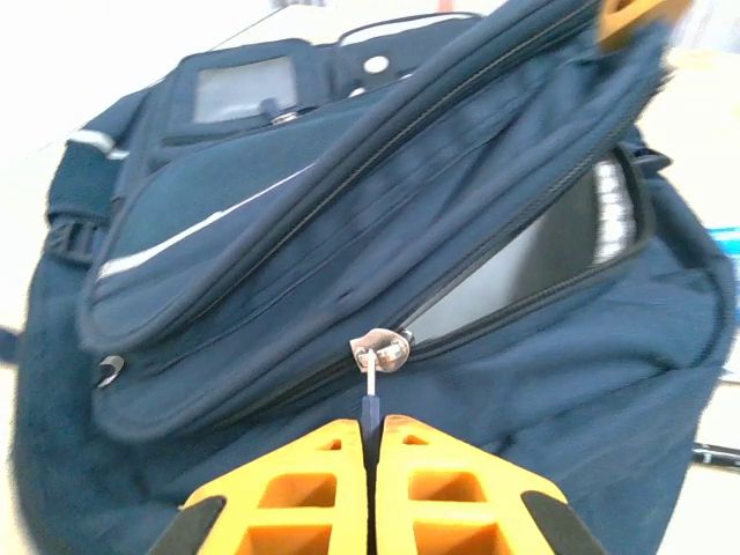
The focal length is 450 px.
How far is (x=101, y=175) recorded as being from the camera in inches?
12.15

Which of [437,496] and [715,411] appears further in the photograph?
[715,411]

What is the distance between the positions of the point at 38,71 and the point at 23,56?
0.061 ft

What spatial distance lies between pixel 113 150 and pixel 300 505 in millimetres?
341

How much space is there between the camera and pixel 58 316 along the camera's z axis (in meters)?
0.22

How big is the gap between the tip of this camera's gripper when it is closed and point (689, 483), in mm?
192

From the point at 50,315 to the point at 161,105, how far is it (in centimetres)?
20.0

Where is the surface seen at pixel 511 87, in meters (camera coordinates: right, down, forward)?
(0.040, -0.053, 0.125)

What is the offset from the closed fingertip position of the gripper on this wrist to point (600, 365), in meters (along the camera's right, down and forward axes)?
(0.079, -0.004, 0.062)

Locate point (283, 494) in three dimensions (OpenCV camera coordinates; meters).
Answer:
(-0.013, 0.035, 0.072)

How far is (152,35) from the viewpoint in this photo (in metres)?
0.61

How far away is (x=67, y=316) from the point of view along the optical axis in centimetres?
22.5

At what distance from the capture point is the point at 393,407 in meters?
0.16

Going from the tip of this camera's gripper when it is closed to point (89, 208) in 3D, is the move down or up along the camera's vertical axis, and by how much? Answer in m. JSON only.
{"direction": "up", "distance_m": 0.078}

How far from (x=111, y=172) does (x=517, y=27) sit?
29.3 cm

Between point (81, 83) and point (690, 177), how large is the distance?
64.9cm

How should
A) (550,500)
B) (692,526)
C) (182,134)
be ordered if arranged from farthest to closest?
(182,134) > (692,526) > (550,500)

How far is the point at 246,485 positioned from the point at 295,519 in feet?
0.04

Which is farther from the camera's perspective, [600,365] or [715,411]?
[715,411]

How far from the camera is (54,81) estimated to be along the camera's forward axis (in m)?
0.52

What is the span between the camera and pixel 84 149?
1.058 ft

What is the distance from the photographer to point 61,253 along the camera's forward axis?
0.26 m

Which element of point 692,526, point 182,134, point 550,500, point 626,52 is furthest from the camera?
point 182,134

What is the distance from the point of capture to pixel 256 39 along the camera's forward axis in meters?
0.61

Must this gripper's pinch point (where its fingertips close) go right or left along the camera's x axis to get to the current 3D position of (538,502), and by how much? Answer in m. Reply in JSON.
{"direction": "right", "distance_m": 0.021}

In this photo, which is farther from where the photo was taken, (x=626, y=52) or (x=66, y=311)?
(x=66, y=311)

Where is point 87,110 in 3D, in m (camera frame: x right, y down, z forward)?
(-0.307, -0.184, 0.494)
